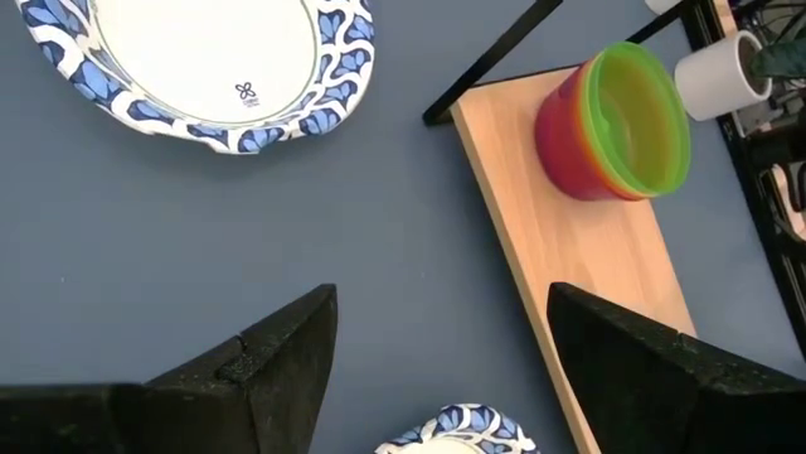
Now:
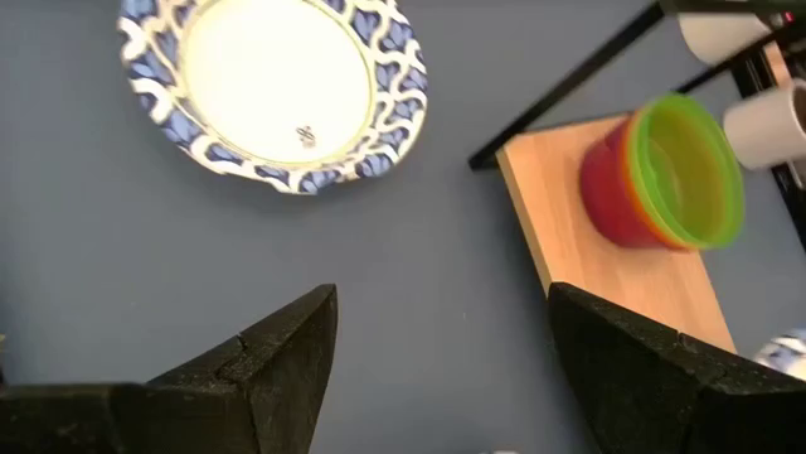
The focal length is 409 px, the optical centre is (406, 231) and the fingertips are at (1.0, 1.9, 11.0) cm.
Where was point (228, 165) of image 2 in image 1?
[157, 125]
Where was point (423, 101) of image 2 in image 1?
[371, 52]
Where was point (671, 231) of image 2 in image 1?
[624, 182]
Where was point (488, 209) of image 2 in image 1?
[443, 166]
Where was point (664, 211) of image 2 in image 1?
[616, 162]
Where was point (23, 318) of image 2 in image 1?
out of view
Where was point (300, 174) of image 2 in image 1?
[239, 133]
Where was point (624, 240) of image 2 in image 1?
[578, 193]
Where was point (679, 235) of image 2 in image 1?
[631, 185]
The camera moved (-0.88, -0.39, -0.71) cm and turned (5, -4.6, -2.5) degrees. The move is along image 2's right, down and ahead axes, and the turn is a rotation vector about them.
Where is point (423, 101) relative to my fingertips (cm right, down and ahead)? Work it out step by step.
In image 1: (371, 52)
Lens distortion: small
Without the rotation = (371, 52) rotated by (-5, 4.6, 2.5) degrees = (411, 93)
Parallax in x = 411 - 423 = -12 px
Pixels from centre = 411 - 406 = 5 px
Depth = (focal length * move right - pixels from centre * move ahead) / parallax = (409 * (-0.88) - 5 * (-0.71)) / (-12) = (-359.92 - (-3.55)) / (-12) = -356.37 / (-12) = 29.7 cm
Right of the camera = (x - centre x) * depth / focal length = (423 - 406) * 29.7 / 409 = 1.2 cm
Down from the camera = (y - centre y) * depth / focal length = (101 - 231) * 29.7 / 409 = -9.4 cm
Offset = (right, down, depth) - fingertips = (1.2, -9.4, 29.7) - (1.0, 1.9, 11.0) = (0.2, -11.3, 18.7) cm
Between the fingers? no
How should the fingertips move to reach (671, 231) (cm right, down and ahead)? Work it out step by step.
In image 1: (624, 182)
Lens distortion: small
Without the rotation = (624, 182) rotated by (-5, 4.6, 2.5) degrees = (668, 227)
Parallax in y = 227 - 231 = -4 px, too small to triangulate
Depth by eye ≈ 27.8 cm
Right of the camera ≈ 18.3 cm
Down from the camera ≈ 0.0 cm
Offset = (right, down, depth) - fingertips = (18.3, 0.0, 27.8) - (1.0, 1.9, 11.0) = (17.3, -1.9, 16.8) cm
Between the fingers? no
